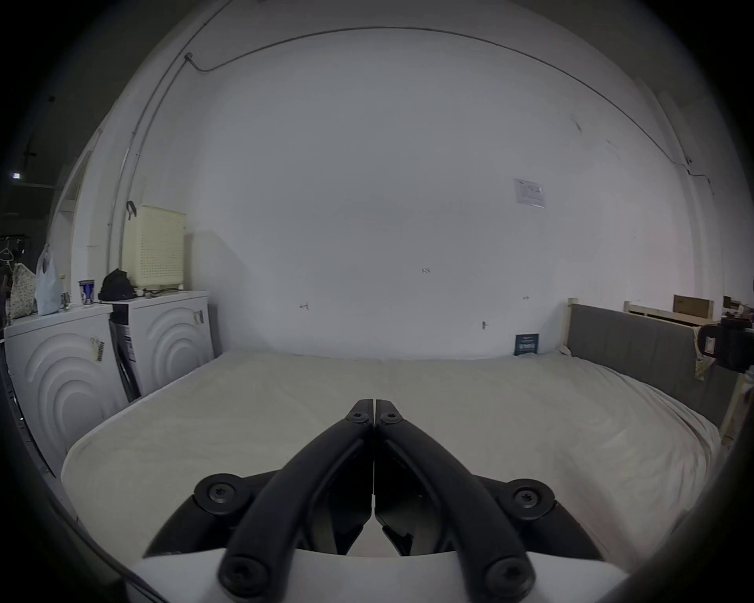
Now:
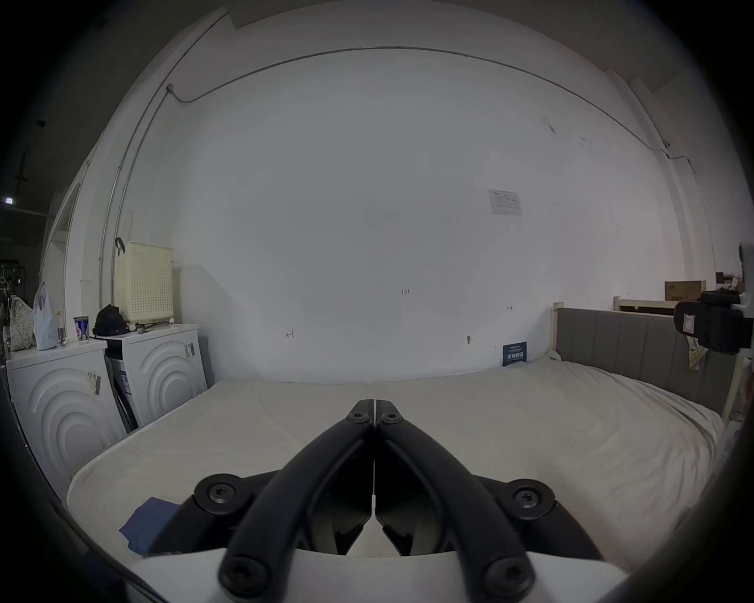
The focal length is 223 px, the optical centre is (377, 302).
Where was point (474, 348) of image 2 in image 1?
[487, 334]
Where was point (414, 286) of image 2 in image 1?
[434, 266]
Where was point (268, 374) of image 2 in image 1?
[277, 345]
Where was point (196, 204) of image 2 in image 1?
[212, 170]
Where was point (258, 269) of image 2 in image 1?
[275, 238]
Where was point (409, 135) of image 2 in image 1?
[438, 115]
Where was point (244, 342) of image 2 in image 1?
[255, 312]
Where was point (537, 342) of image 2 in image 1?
[549, 335]
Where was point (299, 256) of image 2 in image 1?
[319, 227]
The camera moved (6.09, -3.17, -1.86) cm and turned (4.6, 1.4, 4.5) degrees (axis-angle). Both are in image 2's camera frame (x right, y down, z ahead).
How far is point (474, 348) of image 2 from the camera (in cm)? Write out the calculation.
In image 1: (487, 334)
Lens distortion: too large to triangulate
Depth ≈ 115.3 cm
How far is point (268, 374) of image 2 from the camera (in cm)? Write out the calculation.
In image 1: (277, 345)
Lens distortion: too large to triangulate
Depth ≈ 116.9 cm
